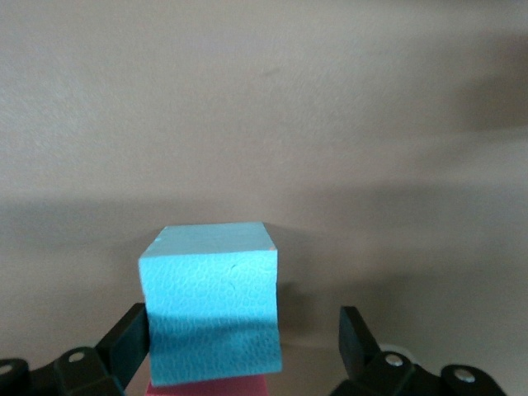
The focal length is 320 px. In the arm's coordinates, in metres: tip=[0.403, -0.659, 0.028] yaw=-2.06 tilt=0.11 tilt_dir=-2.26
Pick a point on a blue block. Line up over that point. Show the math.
Blue block: pixel (213, 300)
Where the gripper would land: (246, 322)
Error right in the picture ~ -0.015 m
Error up in the picture ~ 0.022 m
Picture right, in the arm's axes = (cos(yaw), sin(yaw)) = (cos(-2.06), sin(-2.06)) = (-0.470, -0.883)
Picture up, in the arm's axes = (-sin(yaw), cos(yaw)) = (0.883, -0.470)
Move = error right * picture right + error up * picture up = -0.015 * (-0.470, -0.883) + 0.022 * (0.883, -0.470) = (0.026, 0.003) m
New position = tip + move = (0.403, -0.659) + (0.026, 0.003) = (0.429, -0.656) m
Length of the move = sqrt(0.026**2 + 0.003**2) = 0.026 m
Lined up before the move (within 0.02 m)? 0.026 >= 0.02, so no
